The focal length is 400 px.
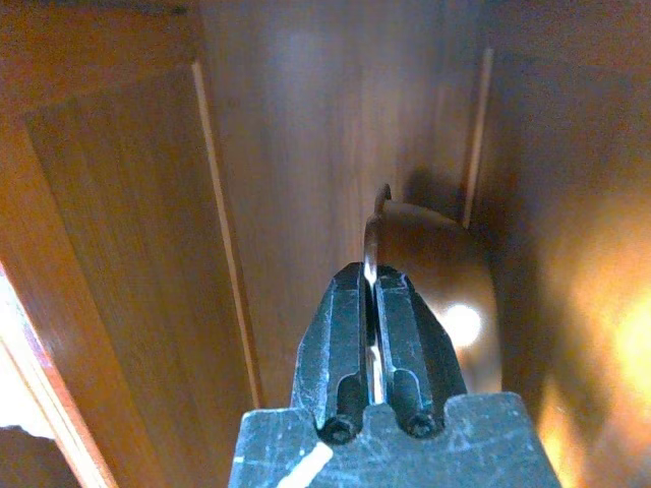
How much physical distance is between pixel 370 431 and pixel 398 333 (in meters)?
0.022

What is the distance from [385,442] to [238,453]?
24 mm

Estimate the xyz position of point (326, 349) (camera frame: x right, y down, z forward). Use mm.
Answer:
(1, 20, 79)

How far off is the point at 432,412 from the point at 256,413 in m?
0.030

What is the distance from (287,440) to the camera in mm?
63

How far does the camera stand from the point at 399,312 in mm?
86

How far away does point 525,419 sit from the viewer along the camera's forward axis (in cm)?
6.5

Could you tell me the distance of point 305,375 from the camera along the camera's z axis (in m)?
0.078

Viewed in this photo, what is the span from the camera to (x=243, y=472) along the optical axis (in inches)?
2.44

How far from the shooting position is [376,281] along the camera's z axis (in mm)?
99

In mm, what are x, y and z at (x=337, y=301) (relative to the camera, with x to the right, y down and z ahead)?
(4, 13, 92)

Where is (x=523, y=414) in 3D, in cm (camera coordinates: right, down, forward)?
(3.4, 2.8, 6.5)

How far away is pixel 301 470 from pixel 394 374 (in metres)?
0.024

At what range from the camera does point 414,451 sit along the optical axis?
60mm

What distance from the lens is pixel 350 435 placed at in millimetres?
65

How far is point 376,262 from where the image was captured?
0.366 ft
